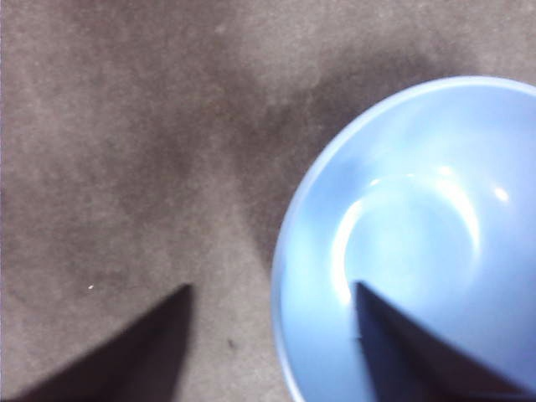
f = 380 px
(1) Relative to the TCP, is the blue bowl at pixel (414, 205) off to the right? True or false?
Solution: True
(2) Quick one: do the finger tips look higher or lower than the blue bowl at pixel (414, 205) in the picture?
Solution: Lower
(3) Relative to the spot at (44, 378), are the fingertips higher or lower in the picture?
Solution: Higher
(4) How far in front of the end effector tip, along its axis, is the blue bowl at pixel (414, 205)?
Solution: Roughly 4.9 cm
